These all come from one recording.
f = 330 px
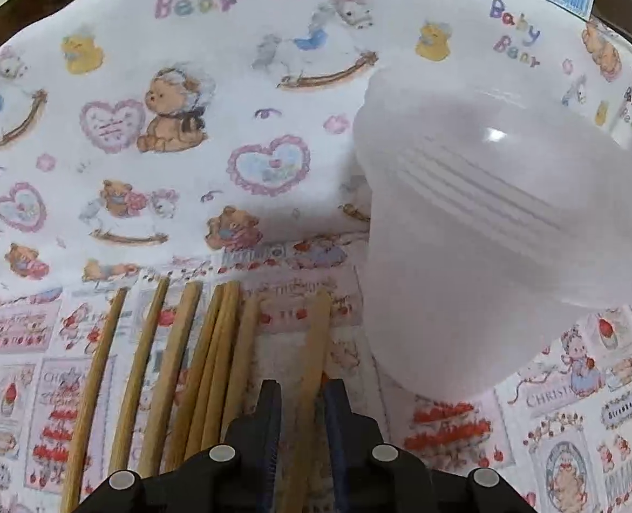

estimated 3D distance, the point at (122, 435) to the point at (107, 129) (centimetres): 13
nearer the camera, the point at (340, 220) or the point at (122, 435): point at (122, 435)
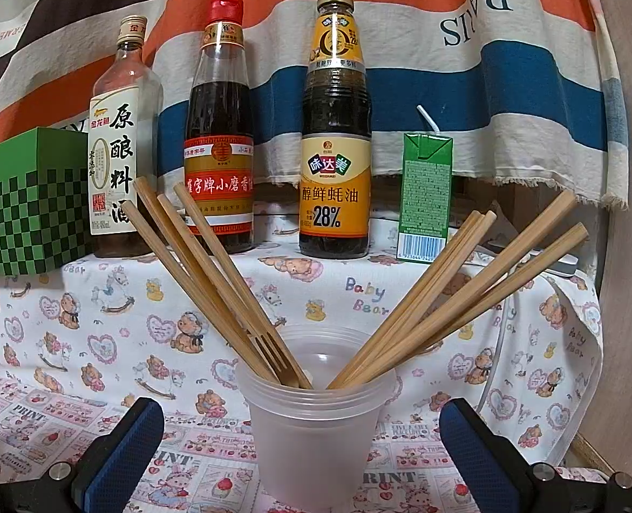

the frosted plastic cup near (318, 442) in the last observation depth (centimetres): 16
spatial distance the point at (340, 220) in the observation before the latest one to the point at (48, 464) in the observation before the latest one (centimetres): 20
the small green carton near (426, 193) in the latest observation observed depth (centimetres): 25
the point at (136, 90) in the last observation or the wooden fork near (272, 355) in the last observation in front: wooden fork near (272, 355) in the last observation
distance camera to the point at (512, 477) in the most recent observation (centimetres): 6
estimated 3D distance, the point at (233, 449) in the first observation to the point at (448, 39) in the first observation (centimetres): 16
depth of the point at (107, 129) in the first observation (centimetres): 11
